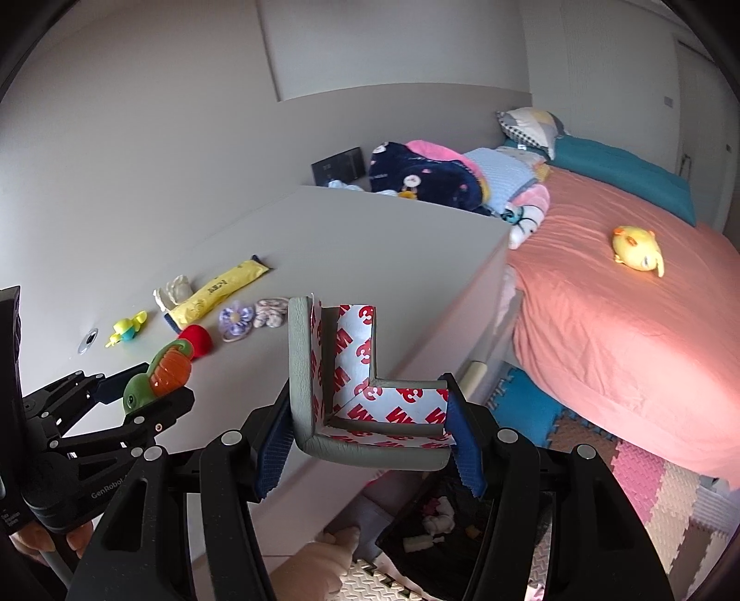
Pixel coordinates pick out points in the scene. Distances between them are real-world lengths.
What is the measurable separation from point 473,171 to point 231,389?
2.185 feet

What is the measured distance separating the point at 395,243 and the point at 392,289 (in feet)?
0.293

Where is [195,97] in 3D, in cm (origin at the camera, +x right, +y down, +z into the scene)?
(-33.1, -40.8, 34.7)

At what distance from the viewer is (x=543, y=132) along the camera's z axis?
1.215m

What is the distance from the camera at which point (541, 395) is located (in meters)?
0.886

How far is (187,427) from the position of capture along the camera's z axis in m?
0.199

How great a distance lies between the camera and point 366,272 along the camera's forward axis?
316 mm

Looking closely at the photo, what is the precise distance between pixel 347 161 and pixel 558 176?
124.7cm

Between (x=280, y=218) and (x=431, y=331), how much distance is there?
0.372 metres

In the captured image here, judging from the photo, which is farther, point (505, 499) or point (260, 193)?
point (260, 193)

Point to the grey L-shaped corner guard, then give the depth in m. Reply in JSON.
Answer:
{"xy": [356, 402], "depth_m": 0.103}

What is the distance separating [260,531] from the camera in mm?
164

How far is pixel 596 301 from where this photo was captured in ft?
1.879

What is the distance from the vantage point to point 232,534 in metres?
0.039

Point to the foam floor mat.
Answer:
(656, 490)

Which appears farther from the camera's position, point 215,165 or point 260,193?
point 260,193

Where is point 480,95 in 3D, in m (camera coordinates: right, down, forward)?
(0.576, -1.119, 1.071)

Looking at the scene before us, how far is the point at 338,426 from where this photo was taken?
0.100 metres

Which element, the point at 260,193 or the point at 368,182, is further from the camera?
the point at 368,182
